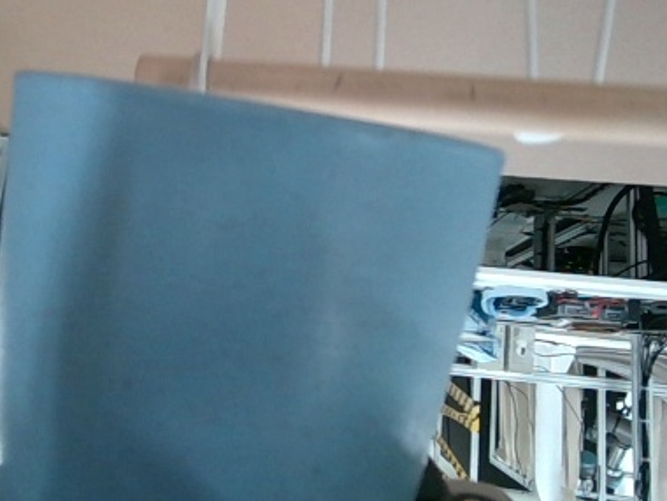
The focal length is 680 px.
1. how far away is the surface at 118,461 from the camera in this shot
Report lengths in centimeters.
8.6 centimeters from the camera.
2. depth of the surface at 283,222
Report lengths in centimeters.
It's 7.9 centimeters away.
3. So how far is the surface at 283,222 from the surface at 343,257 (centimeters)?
Roughly 0.9 centimeters in a straight line.
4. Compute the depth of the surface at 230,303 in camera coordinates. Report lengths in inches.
The surface at 230,303 sits about 3.2 inches away.
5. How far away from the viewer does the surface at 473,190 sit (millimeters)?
Maybe 90 millimeters.
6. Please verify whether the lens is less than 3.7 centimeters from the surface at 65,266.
No
